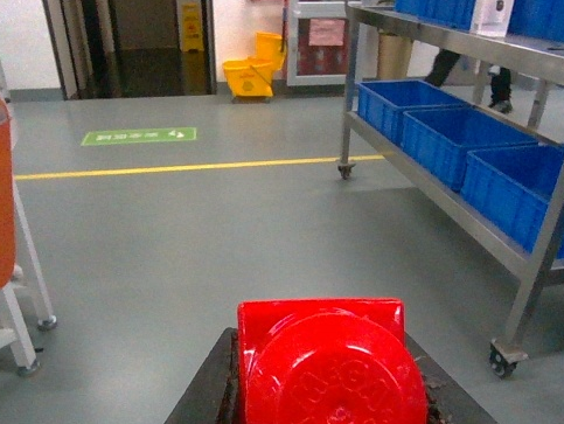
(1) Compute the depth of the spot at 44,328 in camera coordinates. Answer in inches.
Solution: 60.7 inches.
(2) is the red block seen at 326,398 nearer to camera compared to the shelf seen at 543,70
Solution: Yes.
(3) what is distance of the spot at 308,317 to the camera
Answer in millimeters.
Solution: 79 millimeters.
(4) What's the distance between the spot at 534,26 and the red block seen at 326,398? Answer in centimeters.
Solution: 174.4 centimeters.
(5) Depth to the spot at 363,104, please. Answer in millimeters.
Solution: 2339 millimeters.
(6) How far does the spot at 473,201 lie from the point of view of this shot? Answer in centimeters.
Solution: 153.8 centimeters.
